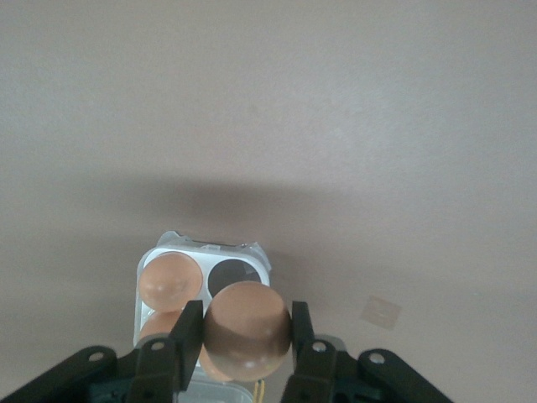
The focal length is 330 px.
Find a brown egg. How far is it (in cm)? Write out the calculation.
Pixel: (170, 281)
Endpoints: (144, 302), (195, 261)
Apparent size = sqrt((195 - 144)^2 + (302 - 261)^2) = 65 px
Physical size ≈ 4.5 cm
Depth = focal length * physical size / apparent size = 330 * 4.5 / 65 = 22.8 cm
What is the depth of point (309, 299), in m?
0.278
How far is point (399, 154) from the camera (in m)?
0.259
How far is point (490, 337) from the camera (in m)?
0.273
